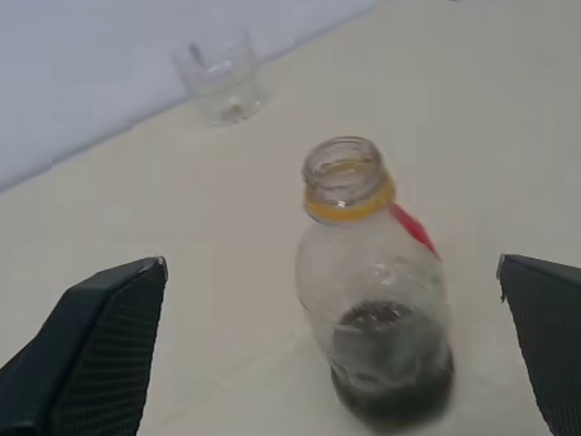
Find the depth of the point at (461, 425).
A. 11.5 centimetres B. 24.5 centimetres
B.
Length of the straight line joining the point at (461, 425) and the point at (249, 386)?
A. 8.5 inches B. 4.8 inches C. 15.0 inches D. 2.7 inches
B.
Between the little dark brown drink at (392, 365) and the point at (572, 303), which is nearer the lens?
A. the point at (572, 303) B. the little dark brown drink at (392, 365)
A.
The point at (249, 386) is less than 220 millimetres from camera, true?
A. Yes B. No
B.
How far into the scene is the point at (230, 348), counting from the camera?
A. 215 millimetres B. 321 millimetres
B.
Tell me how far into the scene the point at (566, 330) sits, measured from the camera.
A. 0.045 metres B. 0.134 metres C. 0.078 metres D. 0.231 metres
C.
